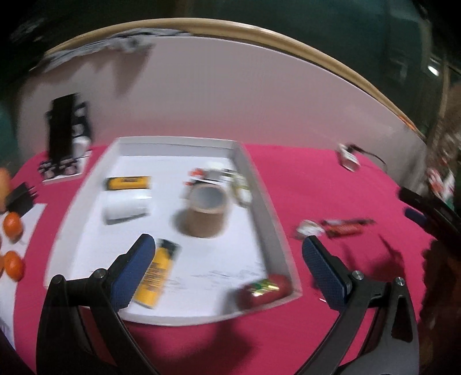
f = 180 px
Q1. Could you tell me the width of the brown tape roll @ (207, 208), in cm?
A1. ~4.2 centimetres

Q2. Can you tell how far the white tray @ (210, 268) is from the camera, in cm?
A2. ~18.0 centimetres

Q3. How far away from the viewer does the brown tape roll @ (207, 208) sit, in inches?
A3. ~7.4 inches

